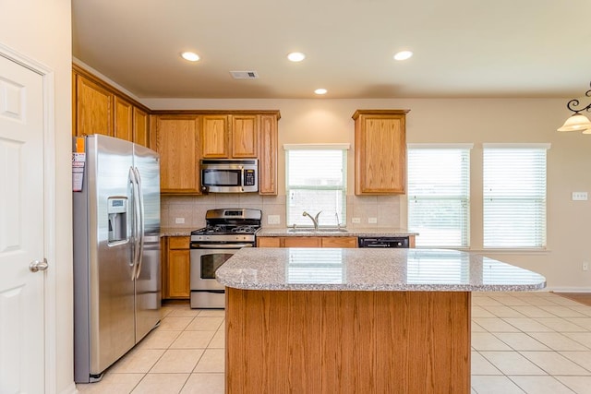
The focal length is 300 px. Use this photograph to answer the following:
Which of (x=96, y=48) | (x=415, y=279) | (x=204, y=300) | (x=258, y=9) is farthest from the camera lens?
(x=204, y=300)

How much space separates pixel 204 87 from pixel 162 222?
1.90m

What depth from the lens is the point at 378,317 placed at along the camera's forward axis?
1652mm

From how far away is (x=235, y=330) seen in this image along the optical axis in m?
1.65

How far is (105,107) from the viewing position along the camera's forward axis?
2828 mm

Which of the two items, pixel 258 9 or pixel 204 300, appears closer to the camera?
pixel 258 9

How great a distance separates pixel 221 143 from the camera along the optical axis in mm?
3826

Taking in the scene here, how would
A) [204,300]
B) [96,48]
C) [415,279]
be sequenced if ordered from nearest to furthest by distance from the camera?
[415,279] < [96,48] < [204,300]

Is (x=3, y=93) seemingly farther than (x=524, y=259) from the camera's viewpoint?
No

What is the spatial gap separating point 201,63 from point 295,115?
1.47 m

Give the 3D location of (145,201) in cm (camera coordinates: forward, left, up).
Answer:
(274, 136, -4)

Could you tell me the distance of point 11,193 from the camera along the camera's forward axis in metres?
1.64

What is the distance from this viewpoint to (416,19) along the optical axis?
2.33 metres

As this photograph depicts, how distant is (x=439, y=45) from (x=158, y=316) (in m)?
3.71

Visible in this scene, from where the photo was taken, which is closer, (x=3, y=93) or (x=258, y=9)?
(x=3, y=93)

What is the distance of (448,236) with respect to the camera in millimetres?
4141

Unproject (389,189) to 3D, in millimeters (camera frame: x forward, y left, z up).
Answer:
(3773, -1172, 92)

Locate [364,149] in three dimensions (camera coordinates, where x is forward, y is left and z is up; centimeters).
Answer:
(379, -86, 59)

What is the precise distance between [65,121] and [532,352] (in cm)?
401

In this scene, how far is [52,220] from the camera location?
1.87m

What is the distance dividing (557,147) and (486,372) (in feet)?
11.3

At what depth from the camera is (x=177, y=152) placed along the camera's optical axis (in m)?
3.82

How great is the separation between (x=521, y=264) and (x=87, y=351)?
4.97 m
